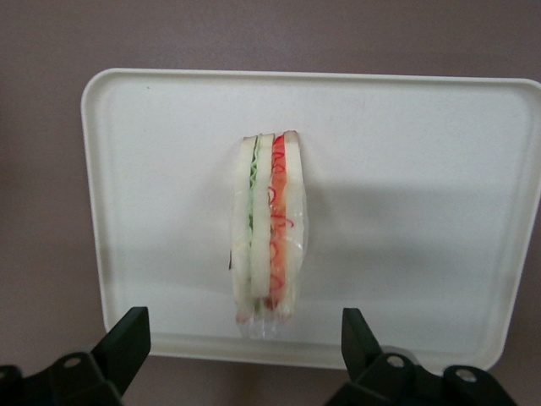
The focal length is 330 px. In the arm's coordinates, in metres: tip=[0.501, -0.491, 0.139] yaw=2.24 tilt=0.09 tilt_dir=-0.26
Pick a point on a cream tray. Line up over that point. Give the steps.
Cream tray: at (406, 169)
Going straight down, the gripper lands at: (256, 279)
Error right in the image ≈ 0.116 m
Error up in the image ≈ 0.056 m
Image right, in the arm's axes = (cos(yaw), sin(yaw)) = (cos(2.24), sin(2.24)) = (-0.620, 0.784)
Image up, in the arm's axes = (-sin(yaw), cos(yaw)) = (-0.784, -0.620)
Move = error right * image right + error up * image up = 0.116 * (-0.620, 0.784) + 0.056 * (-0.784, -0.620) = (-0.116, 0.056) m
Goal = tip + move = (0.501, -0.491) + (-0.116, 0.056) = (0.385, -0.435) m
Distance to move = sqrt((-0.116)^2 + 0.056^2) = 0.129 m
Lined up before the move (within 0.02 m)? 0.129 >= 0.02, so no
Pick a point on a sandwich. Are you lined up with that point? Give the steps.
Sandwich: at (268, 228)
Going straight down, the gripper lands at: (256, 279)
Error right in the image ≈ 0.006 m
Error up in the image ≈ 0.027 m
Image right, in the arm's axes = (cos(yaw), sin(yaw)) = (cos(2.24), sin(2.24)) = (-0.620, 0.784)
Image up, in the arm's axes = (-sin(yaw), cos(yaw)) = (-0.784, -0.620)
Move = error right * image right + error up * image up = 0.006 * (-0.620, 0.784) + 0.027 * (-0.784, -0.620) = (-0.025, -0.012) m
Goal = tip + move = (0.501, -0.491) + (-0.025, -0.012) = (0.476, -0.503) m
Distance to move = sqrt((-0.025)^2 + (-0.012)^2) = 0.028 m
Lined up (within 0.02 m)? 0.028 >= 0.02, so no
